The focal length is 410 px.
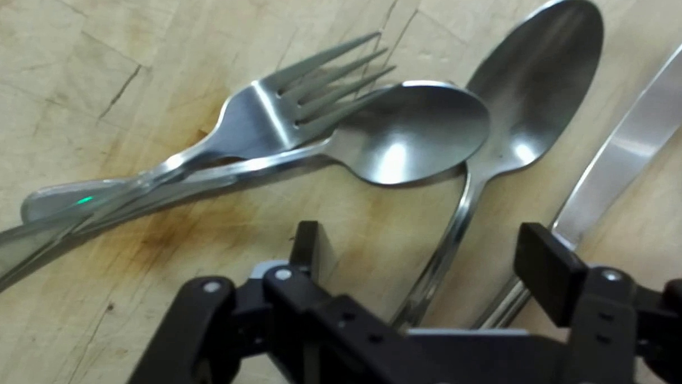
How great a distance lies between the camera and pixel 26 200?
0.475 ft

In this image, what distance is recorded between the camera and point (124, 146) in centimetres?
14.7

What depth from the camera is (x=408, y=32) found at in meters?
0.149

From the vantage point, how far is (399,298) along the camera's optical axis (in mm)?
173

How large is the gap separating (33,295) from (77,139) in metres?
0.063

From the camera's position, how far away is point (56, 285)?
15.5 centimetres

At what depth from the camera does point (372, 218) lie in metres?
0.163

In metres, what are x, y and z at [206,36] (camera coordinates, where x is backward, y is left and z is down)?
(-0.142, 0.046, -0.054)

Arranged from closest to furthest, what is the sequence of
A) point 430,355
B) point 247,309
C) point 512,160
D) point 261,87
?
point 430,355 → point 247,309 → point 261,87 → point 512,160

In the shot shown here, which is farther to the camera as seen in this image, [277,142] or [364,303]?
[364,303]

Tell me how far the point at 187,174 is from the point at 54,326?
82 mm

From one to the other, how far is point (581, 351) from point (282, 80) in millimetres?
112

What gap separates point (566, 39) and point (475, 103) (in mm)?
37

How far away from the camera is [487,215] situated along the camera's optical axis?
0.169 m

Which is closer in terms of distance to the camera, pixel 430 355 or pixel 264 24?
pixel 430 355

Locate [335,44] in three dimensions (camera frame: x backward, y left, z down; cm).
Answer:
(-14.7, 0.2, -5.2)

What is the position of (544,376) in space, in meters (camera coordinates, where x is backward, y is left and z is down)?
(-0.083, -0.041, 0.037)

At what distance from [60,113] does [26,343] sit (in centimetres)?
9.1

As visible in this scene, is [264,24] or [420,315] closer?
[264,24]

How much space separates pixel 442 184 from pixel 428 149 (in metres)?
0.018

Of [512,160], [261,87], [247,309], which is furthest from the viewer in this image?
[512,160]

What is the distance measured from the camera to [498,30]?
15.3 cm

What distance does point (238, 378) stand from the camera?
0.566ft
